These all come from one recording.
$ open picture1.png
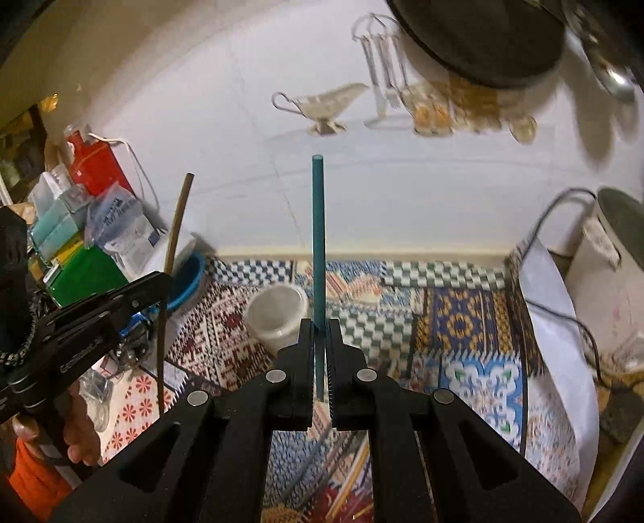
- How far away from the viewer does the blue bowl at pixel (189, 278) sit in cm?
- About 51.7 cm
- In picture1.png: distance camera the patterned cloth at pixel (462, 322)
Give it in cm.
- About 31.7 cm
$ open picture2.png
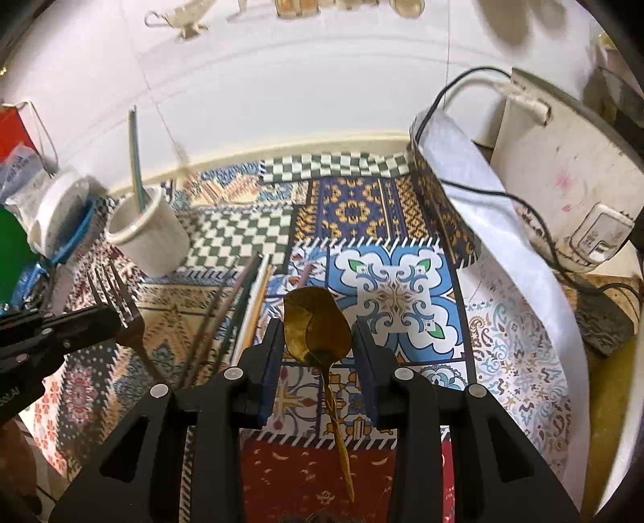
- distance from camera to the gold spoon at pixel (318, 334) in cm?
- About 11.0 cm
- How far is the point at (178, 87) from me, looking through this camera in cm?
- About 25.1 cm
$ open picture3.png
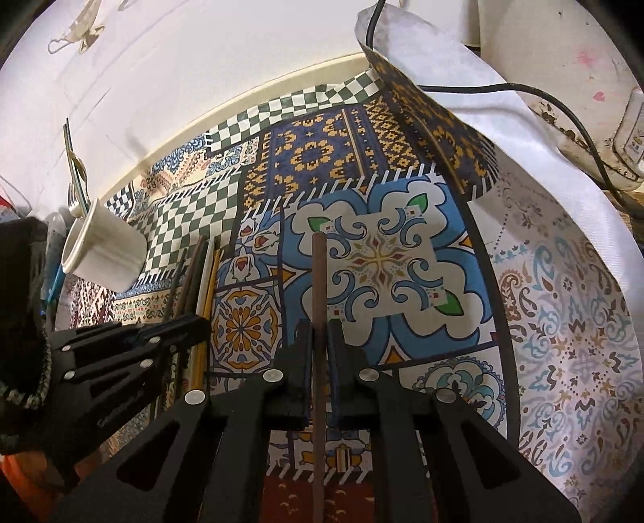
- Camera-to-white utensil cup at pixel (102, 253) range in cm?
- About 18.6 cm
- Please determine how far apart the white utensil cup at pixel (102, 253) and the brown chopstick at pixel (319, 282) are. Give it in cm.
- About 22.8 cm
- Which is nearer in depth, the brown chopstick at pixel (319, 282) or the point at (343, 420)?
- The point at (343, 420)
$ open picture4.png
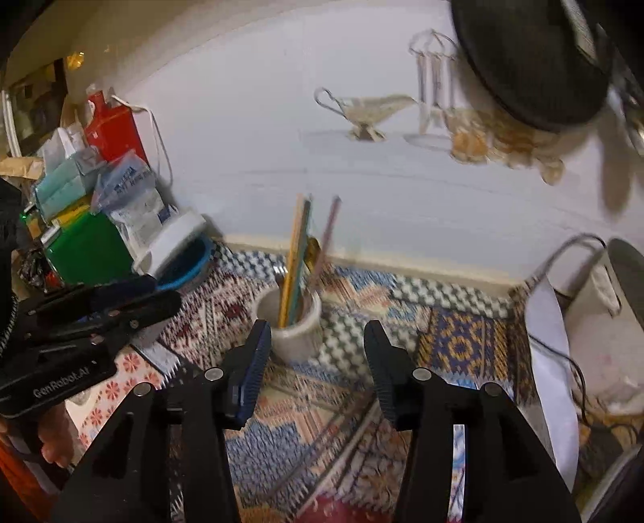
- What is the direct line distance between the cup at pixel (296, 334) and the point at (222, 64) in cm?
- About 41.0 cm
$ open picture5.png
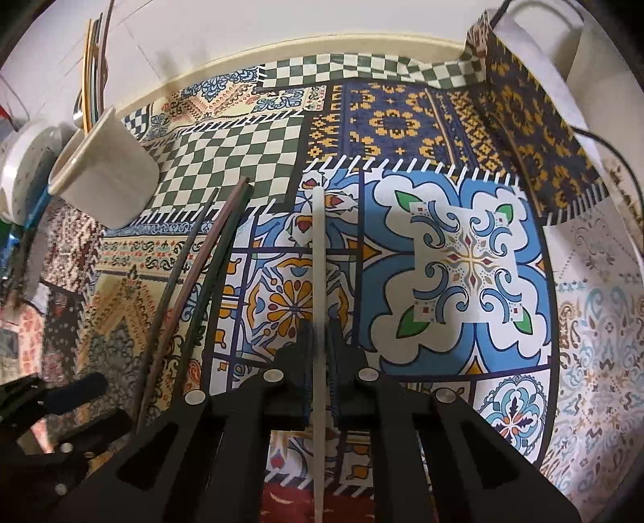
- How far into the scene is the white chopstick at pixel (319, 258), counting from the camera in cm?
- About 13.3 cm
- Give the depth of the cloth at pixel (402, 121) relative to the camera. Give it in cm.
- About 16.8 cm
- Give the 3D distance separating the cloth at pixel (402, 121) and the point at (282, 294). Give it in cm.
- About 16.3 cm
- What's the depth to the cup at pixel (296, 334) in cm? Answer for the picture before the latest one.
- About 28.4 cm
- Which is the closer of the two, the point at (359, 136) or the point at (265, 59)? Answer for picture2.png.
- The point at (265, 59)
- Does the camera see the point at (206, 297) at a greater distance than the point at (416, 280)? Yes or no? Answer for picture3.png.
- Yes
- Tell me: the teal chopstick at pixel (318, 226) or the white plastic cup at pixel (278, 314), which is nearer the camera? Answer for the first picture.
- The teal chopstick
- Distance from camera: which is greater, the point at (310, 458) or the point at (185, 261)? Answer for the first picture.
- The point at (185, 261)
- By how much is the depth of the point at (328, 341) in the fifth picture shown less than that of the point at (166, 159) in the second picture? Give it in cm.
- 25.6 cm
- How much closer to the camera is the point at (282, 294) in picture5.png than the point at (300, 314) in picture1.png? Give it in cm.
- 16.5 cm
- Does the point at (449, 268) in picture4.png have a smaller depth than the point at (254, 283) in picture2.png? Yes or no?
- No
